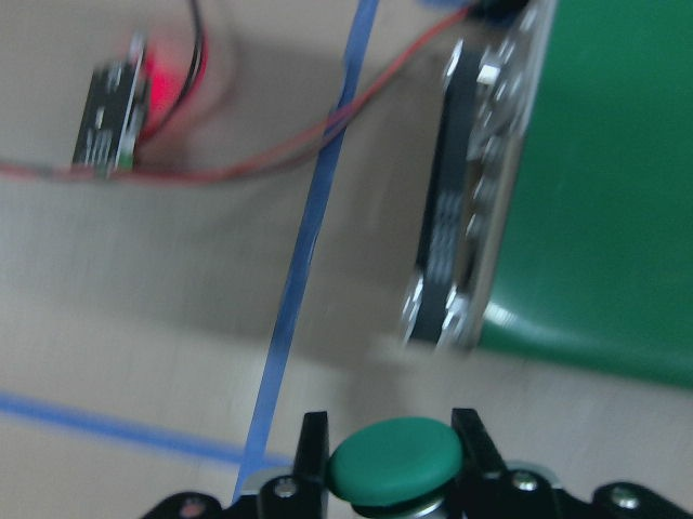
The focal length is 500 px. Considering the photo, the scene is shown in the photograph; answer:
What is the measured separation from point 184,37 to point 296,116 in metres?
0.069

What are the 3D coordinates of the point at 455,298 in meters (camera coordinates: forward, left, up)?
(0.196, -0.041, -0.016)

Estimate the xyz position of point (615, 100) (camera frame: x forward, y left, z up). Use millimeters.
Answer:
(185, -98, 59)

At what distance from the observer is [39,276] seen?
0.253 meters

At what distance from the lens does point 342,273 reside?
26.0 centimetres

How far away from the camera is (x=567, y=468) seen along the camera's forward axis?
0.264m

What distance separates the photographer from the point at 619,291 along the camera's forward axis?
184 mm

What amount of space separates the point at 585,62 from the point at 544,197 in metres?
0.053

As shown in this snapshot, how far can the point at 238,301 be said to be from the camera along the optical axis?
258 millimetres

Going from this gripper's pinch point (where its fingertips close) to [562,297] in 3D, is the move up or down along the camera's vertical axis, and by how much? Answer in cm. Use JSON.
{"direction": "up", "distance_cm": 4.4}

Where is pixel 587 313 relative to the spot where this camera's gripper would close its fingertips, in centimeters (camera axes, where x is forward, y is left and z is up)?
(2.3, -7.5, 3.9)

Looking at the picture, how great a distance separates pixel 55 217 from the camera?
25.2 centimetres

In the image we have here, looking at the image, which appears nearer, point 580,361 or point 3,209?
point 580,361

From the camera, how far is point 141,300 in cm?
25.6

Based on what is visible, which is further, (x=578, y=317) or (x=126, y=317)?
(x=126, y=317)

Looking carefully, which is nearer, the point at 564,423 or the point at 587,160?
the point at 587,160

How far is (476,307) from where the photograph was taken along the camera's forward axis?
0.184 metres

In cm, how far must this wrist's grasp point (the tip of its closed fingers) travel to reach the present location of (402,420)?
0.9

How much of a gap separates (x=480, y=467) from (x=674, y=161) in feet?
0.457

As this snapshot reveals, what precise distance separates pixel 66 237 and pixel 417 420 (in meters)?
0.201

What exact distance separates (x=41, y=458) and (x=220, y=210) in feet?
0.516

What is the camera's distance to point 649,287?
18.5 cm

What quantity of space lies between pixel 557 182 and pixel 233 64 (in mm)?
169

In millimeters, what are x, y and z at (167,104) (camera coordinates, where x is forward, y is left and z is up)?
(254, 93, 78)

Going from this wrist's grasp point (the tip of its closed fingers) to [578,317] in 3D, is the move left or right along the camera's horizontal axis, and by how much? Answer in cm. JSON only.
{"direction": "right", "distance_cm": 7.1}
